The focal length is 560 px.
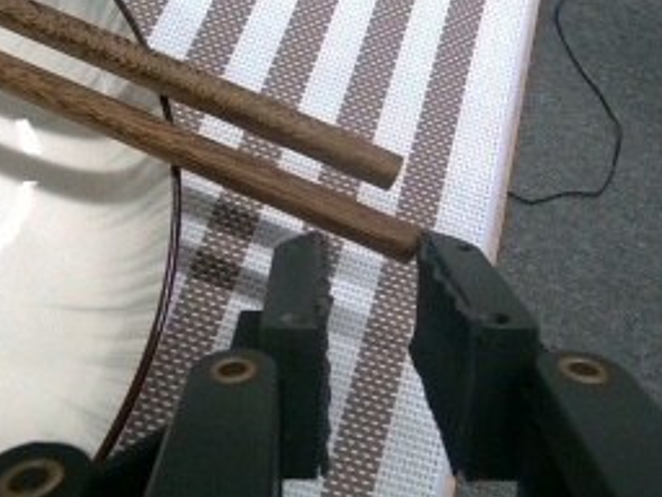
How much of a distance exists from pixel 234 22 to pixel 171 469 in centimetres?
13.9

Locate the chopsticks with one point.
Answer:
(174, 81)

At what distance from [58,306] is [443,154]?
10.8 cm

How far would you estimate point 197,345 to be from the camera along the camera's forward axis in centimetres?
13.0

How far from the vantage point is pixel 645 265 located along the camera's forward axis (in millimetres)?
958

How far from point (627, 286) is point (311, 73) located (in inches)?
36.53

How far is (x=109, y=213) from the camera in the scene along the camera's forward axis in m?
0.121

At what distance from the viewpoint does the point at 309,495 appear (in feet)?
0.408

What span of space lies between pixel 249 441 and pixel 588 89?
1.161m

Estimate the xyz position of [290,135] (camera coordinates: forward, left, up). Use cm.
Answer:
(9.3, 0.7, 1.9)

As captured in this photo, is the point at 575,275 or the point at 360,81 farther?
the point at 575,275

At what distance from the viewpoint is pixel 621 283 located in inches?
36.85

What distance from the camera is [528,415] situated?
0.232ft

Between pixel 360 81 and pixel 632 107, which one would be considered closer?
pixel 360 81

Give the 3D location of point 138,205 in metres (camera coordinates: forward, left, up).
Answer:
(0.116, 0.040, 0.009)

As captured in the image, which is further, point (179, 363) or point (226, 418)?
point (179, 363)

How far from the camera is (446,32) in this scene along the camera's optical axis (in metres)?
0.178

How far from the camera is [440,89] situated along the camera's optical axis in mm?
170
